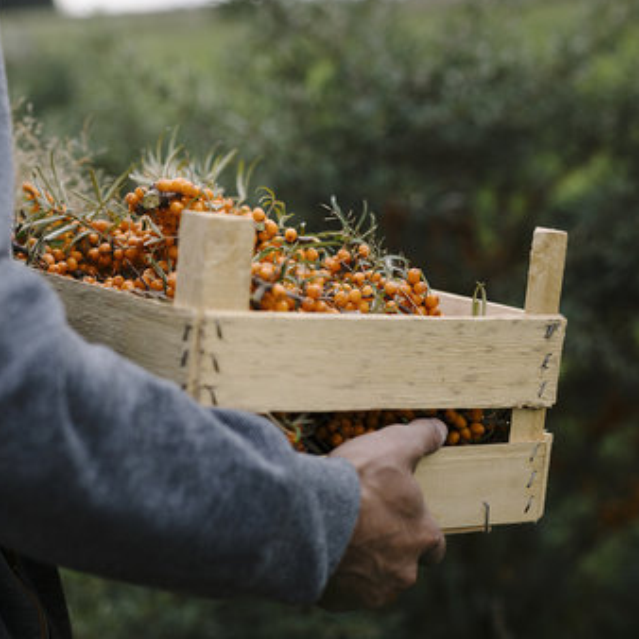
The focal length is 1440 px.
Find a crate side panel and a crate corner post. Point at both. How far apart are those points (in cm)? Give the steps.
Crate side panel: pixel (377, 362), depth ~ 115.4 cm
Crate corner post: pixel (541, 307), depth ~ 125.8 cm
Gap across the image ~ 16.4 cm
Depth gap = 125.8 - 115.4 = 10.4 cm
Straight-line distance = sqrt(gap across the image**2 + depth gap**2) = sqrt(16.4**2 + 10.4**2) = 19.4 cm
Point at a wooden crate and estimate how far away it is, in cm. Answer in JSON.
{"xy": [354, 360], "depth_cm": 114.4}
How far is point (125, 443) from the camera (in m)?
0.926
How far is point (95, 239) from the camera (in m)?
1.289
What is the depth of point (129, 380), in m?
0.944
